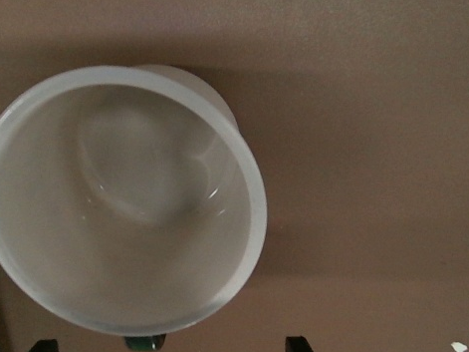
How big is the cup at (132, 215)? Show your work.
Real size: about 9.9 cm
Endpoints: (47, 80), (200, 321)
Size in pixels = sqrt((200 - 47)^2 + (321 - 80)^2) = 285 px
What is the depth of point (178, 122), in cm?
20.0
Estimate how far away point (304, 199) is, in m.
0.212
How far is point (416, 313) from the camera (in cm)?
23.6
